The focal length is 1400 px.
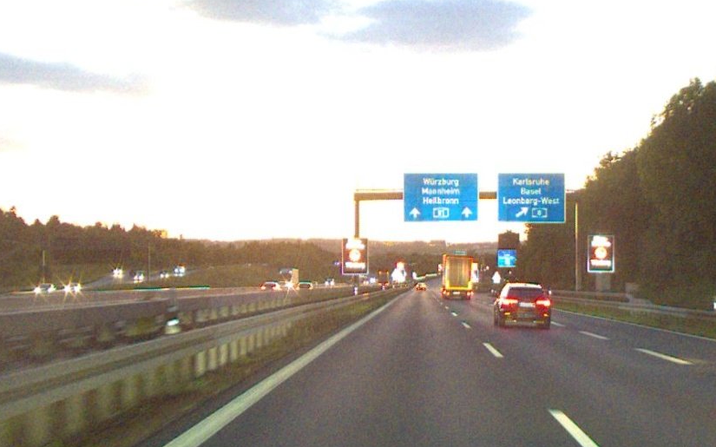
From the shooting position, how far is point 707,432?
13888 mm

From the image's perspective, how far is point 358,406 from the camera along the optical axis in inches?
647

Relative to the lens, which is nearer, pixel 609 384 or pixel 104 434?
pixel 104 434

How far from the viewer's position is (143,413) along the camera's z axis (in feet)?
51.0

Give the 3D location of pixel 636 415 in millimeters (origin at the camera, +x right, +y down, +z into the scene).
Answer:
(3160, 2076, 15676)

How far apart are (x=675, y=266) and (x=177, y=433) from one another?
67.9 m

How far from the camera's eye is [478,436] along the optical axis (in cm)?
1337

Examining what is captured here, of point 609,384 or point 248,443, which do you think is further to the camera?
point 609,384

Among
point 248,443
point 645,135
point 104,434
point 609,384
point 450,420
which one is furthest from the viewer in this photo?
point 645,135

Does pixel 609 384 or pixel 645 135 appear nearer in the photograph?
pixel 609 384

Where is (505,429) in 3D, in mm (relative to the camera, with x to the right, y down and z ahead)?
(1504, 2002, 14214)

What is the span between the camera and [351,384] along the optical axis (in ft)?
64.3

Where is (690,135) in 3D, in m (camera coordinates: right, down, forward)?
(17.38, -4.38, 72.54)

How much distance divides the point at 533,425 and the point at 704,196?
56.6 metres

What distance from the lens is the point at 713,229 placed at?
7163 centimetres

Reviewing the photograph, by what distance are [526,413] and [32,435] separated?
534cm

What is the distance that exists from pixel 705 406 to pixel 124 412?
699cm

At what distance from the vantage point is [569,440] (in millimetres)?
13057

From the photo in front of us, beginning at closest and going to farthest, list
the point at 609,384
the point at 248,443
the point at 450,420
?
the point at 248,443, the point at 450,420, the point at 609,384

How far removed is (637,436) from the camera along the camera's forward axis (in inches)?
539

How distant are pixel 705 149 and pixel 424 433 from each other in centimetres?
6097

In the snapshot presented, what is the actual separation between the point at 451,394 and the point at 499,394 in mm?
684

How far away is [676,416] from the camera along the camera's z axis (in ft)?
51.5
